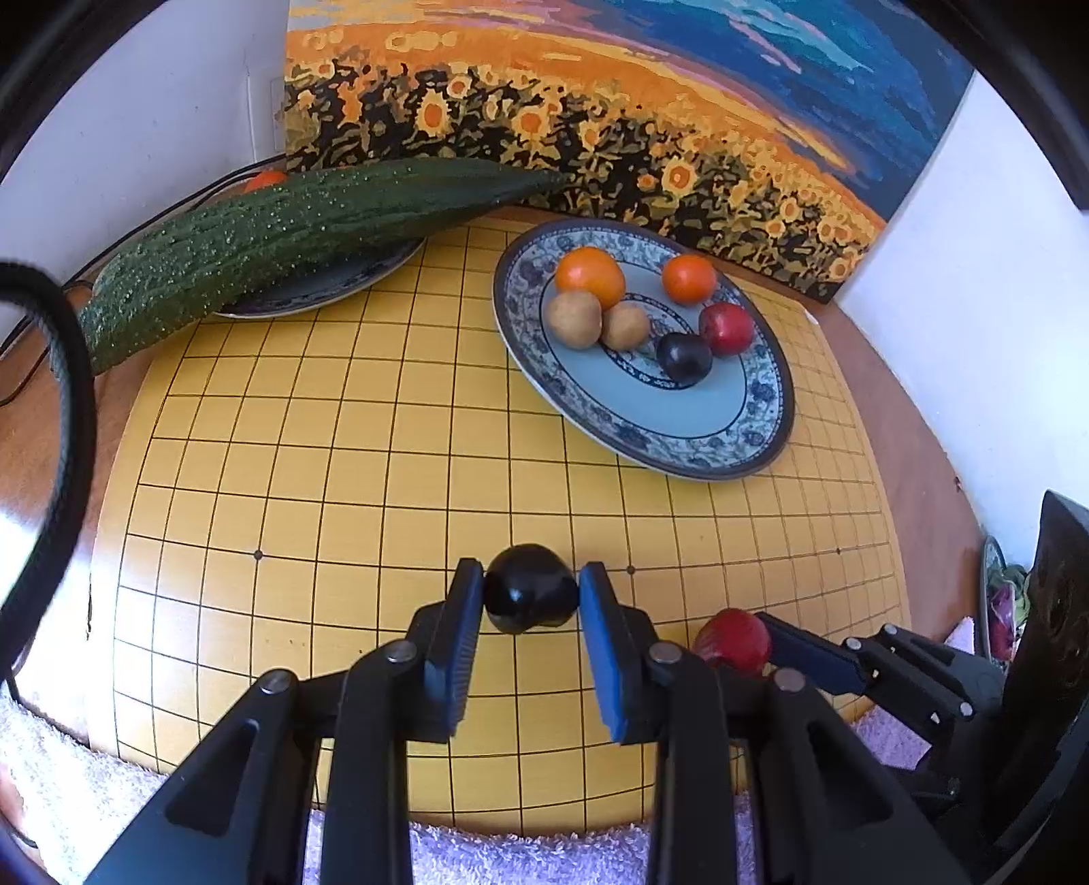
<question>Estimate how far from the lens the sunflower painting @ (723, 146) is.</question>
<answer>Approximately 202 millimeters</answer>
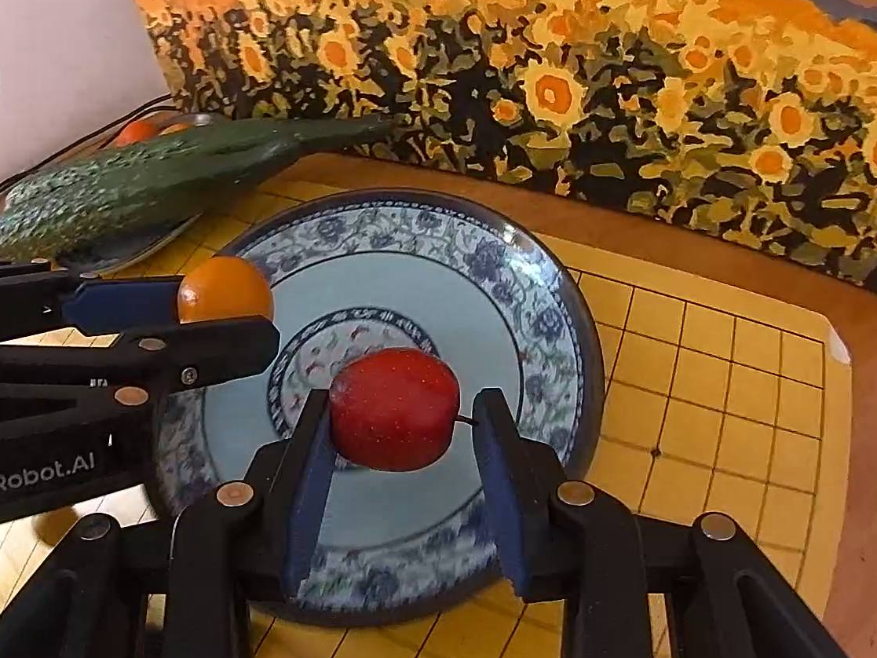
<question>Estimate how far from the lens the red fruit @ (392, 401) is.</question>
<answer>Approximately 103 millimeters</answer>
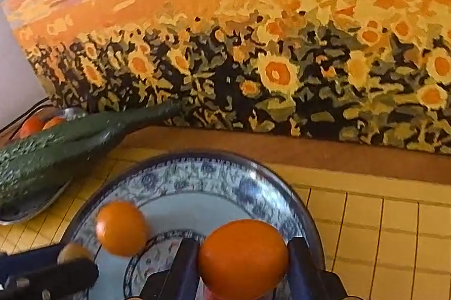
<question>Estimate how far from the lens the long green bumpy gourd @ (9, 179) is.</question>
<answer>Approximately 203 millimeters</answer>
